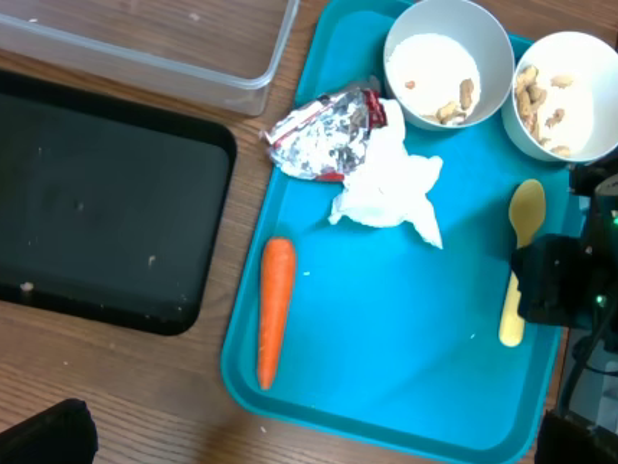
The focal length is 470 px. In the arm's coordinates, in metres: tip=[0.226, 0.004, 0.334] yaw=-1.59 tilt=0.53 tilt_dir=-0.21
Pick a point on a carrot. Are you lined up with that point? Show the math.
Carrot: pixel (278, 261)
Going straight down, the gripper lands at: (273, 320)
Gap right in the picture ≈ 0.003 m
Gap up in the picture ≈ 0.051 m
Picture right, in the arm's axes = (cos(yaw), sin(yaw)) = (cos(-1.59), sin(-1.59)) = (-0.019, -1.000)
Picture up, in the arm's axes = (-sin(yaw), cos(yaw)) = (1.000, -0.019)
Move = gap right × picture right + gap up × picture up = 0.003 × (-0.019, -1.000) + 0.051 × (1.000, -0.019) = (0.051, -0.004) m
New position = tip + move = (0.226, 0.004) + (0.051, -0.004) = (0.277, 0.000) m
Distance to move = √(0.051² + (-0.004)²) = 0.051 m
Lined up (within 0.02 m)? 0.051 ≥ 0.02, so no
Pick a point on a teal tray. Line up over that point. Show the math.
Teal tray: pixel (404, 379)
Going straight down, the gripper lands at: (273, 320)
Gap right in the picture ≈ 0.123 m
Gap up in the picture ≈ -0.056 m
Picture right, in the arm's axes = (cos(yaw), sin(yaw)) = (cos(-1.59), sin(-1.59)) = (-0.019, -1.000)
Picture up, in the arm's axes = (-sin(yaw), cos(yaw)) = (1.000, -0.019)
Move = gap right × picture right + gap up × picture up = 0.123 × (-0.019, -1.000) + (-0.056) × (1.000, -0.019) = (-0.058, -0.122) m
New position = tip + move = (0.226, 0.004) + (-0.058, -0.122) = (0.168, -0.118) m
Distance to move = √((-0.058)² + (-0.122)²) = 0.135 m
Lined up before moving (within 0.02 m)? 0.135 ≥ 0.02, so no
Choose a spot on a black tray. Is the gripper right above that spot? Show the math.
Black tray: pixel (51, 202)
Going straight down, the gripper lands at: (273, 320)
Gap right in the picture ≈ -0.201 m
Gap up in the picture ≈ 0.102 m
Picture right, in the arm's axes = (cos(yaw), sin(yaw)) = (cos(-1.59), sin(-1.59)) = (-0.019, -1.000)
Picture up, in the arm's axes = (-sin(yaw), cos(yaw)) = (1.000, -0.019)
Move = gap right × picture right + gap up × picture up = -0.201 × (-0.019, -1.000) + 0.102 × (1.000, -0.019) = (0.106, 0.199) m
New position = tip + move = (0.226, 0.004) + (0.106, 0.199) = (0.332, 0.203) m
Distance to move = √(0.106² + 0.199²) = 0.225 m
Lined up (within 0.02 m)? 0.225 ≥ 0.02, so no
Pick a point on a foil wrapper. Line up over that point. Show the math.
Foil wrapper: pixel (320, 137)
Going straight down, the gripper lands at: (273, 320)
Gap right in the picture ≈ 0.038 m
Gap up in the picture ≈ 0.161 m
Picture right, in the arm's axes = (cos(yaw), sin(yaw)) = (cos(-1.59), sin(-1.59)) = (-0.019, -1.000)
Picture up, in the arm's axes = (-sin(yaw), cos(yaw)) = (1.000, -0.019)
Move = gap right × picture right + gap up × picture up = 0.038 × (-0.019, -1.000) + 0.161 × (1.000, -0.019) = (0.160, -0.041) m
New position = tip + move = (0.226, 0.004) + (0.160, -0.041) = (0.386, -0.037) m
Distance to move = √(0.160² + (-0.041)²) = 0.165 m
Lined up before moving (within 0.02 m)? 0.165 ≥ 0.02, so no
